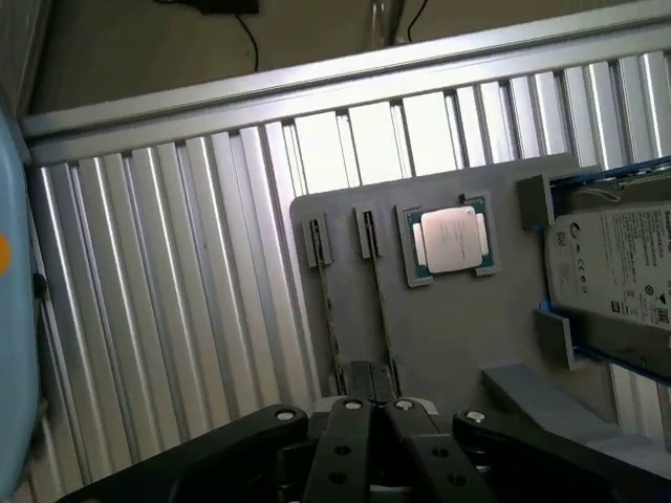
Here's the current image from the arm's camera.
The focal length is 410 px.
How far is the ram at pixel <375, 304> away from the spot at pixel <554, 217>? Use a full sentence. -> Between the ram at pixel <375, 304> and the spot at pixel <554, 217>, the distance is 5.2 inches.
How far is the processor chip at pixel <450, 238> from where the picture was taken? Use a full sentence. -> Looking through the camera, the processor chip at pixel <450, 238> is about 11.0 inches away.
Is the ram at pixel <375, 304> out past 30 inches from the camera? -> No
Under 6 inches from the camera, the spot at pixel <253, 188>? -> No
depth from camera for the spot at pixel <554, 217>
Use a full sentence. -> The spot at pixel <554, 217> appears at a camera distance of 10.6 inches.
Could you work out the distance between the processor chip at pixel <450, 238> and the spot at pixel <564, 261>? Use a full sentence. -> The real-world distance between the processor chip at pixel <450, 238> and the spot at pixel <564, 261> is approximately 2.9 inches.
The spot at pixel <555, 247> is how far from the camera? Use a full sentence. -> Along the camera's viewing axis, the spot at pixel <555, 247> is 10.7 inches out.
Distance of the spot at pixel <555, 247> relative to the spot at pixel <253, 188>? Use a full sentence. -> A string stretched from the spot at pixel <253, 188> to the spot at pixel <555, 247> would measure 8.4 inches.
